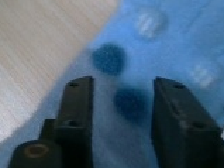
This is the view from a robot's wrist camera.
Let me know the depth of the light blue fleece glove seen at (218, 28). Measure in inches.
4.9 in.
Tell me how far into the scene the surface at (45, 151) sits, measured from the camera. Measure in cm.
6.5 cm.
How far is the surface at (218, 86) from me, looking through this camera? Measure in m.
0.104 m.
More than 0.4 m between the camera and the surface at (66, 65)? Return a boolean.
False
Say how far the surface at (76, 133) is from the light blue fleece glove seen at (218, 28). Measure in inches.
3.2 in.
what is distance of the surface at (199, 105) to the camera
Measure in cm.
8.0 cm.
